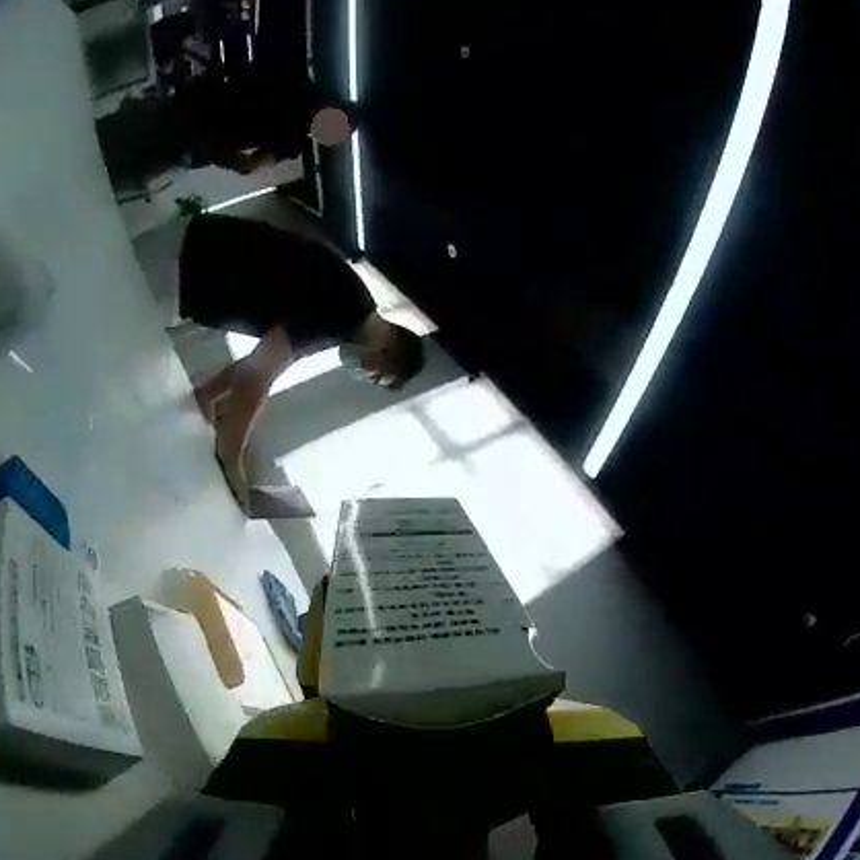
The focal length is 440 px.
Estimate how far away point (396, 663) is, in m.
0.087
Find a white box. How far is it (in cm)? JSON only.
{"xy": [424, 626], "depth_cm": 9.8}
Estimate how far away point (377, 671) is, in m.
0.084
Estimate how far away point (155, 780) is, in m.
0.152
